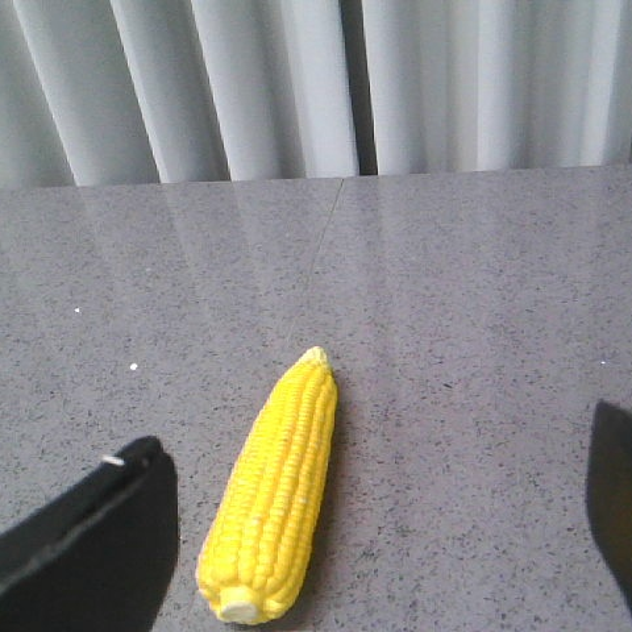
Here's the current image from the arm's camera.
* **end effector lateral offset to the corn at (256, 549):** left by 2.2 inches
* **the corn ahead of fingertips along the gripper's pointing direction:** 5.2 inches
